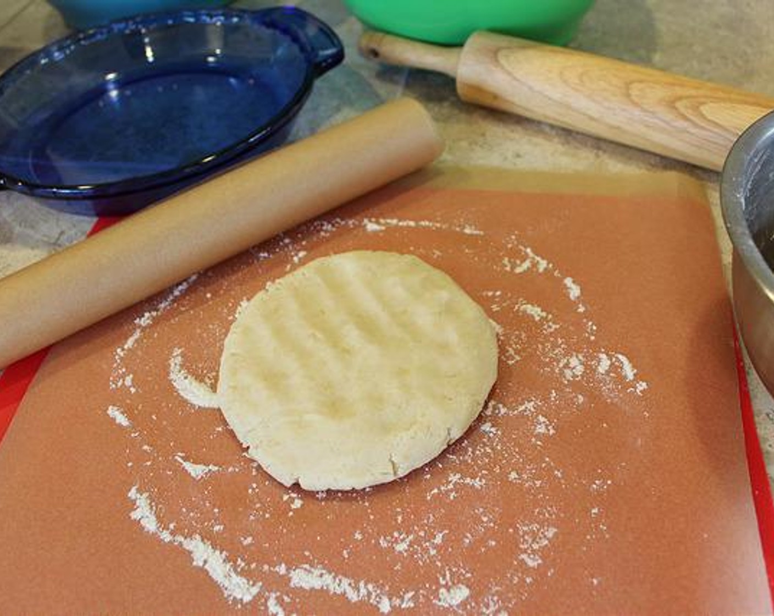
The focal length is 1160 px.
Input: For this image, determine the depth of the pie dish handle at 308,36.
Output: 877 millimeters
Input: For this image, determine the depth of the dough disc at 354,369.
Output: 697 millimeters
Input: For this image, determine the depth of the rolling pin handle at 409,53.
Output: 914 millimeters
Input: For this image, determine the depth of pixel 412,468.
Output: 665 millimeters
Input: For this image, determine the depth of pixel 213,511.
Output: 669 millimeters
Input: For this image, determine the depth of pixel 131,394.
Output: 725 millimeters
